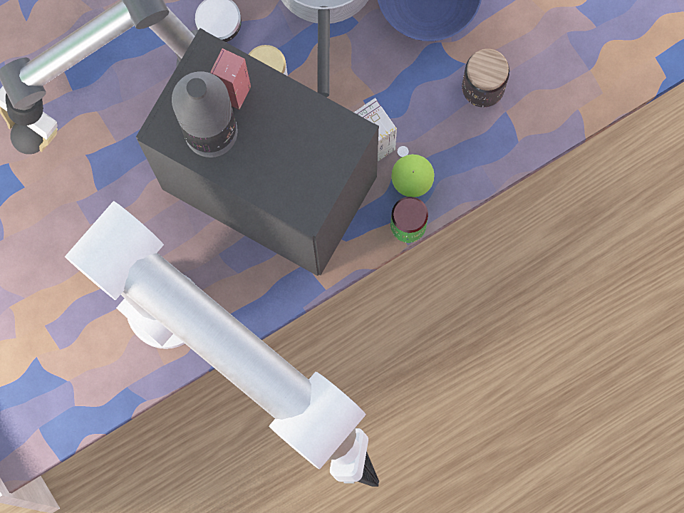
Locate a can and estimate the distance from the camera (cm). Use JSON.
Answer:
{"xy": [409, 219], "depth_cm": 375.9}

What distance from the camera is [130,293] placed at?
10.954ft

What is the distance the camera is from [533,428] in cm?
444.2

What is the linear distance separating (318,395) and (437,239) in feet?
3.877

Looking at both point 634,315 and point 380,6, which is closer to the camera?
point 380,6

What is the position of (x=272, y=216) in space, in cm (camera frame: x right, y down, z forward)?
(-11.4, -6.5, 345.0)

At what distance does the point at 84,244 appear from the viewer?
130.47 inches

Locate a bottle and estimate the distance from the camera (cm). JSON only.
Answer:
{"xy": [204, 114], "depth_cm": 319.3}

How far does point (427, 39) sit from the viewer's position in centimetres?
386.2

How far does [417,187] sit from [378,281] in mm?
692

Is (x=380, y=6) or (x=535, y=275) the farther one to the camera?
(x=535, y=275)

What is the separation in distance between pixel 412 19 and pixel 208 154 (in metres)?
0.676

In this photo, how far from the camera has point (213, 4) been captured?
3912mm

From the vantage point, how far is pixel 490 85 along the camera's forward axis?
148.56 inches

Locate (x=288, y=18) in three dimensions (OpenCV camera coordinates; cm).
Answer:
(-10.1, -44.6, 394.2)

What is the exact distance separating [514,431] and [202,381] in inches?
26.38

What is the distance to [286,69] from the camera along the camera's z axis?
12.593 feet

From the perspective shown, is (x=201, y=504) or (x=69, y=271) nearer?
(x=69, y=271)

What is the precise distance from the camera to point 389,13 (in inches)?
153.70
